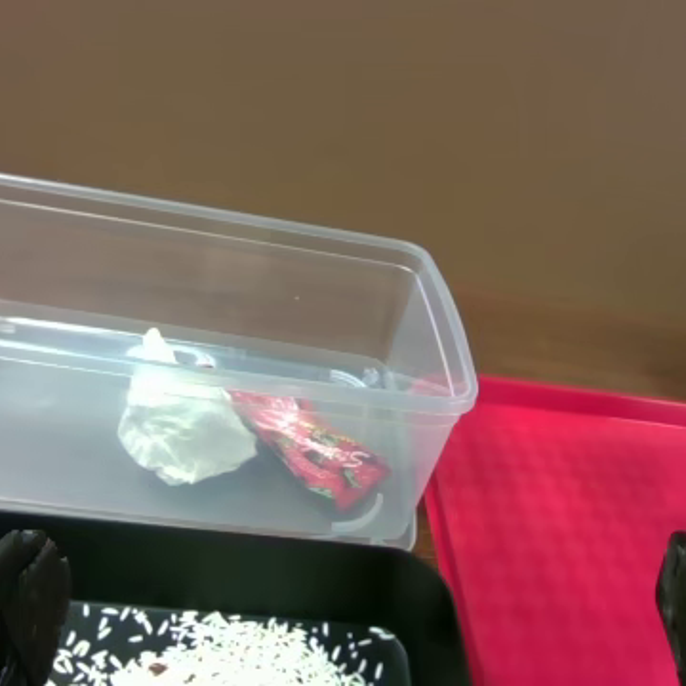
Quick one: fingertip distance to the red printed wrapper near (334, 465)?
186mm.
Do you know how far the fingertips are from the white tissue near (185, 437)?
188mm.
